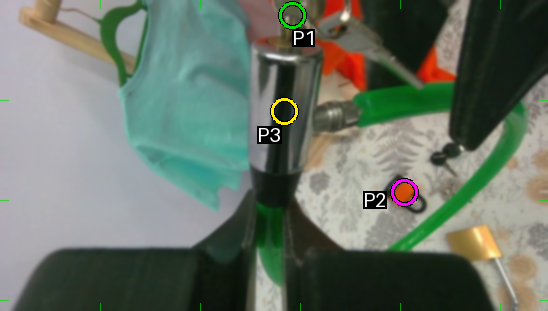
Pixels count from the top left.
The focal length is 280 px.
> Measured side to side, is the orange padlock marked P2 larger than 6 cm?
No.
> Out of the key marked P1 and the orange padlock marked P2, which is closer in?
The key.
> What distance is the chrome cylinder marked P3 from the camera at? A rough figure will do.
Approx. 8 cm.
